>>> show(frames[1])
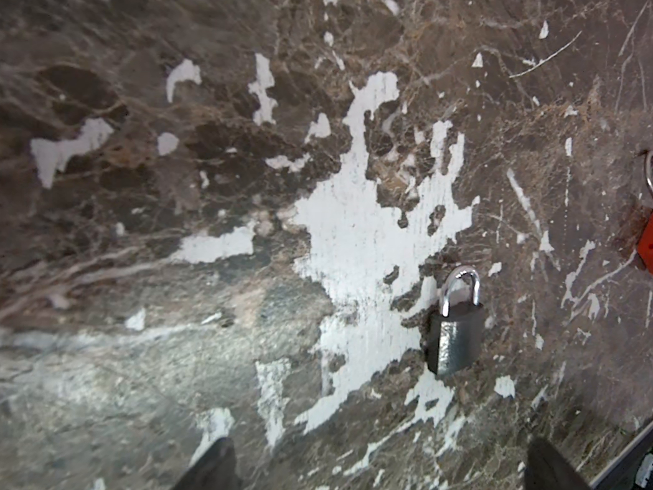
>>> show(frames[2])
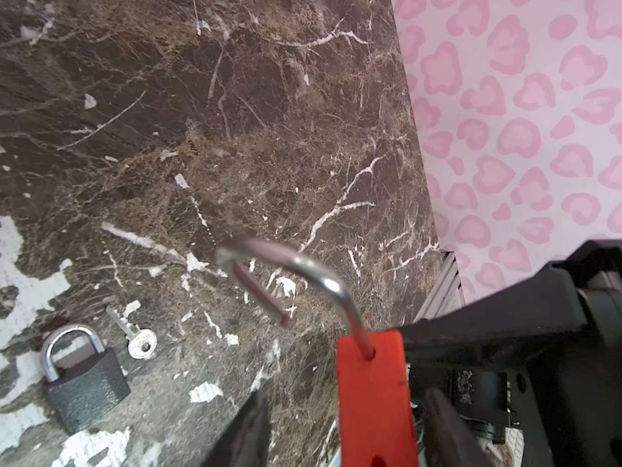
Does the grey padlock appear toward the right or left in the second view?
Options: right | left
left
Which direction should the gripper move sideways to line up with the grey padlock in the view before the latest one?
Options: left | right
right
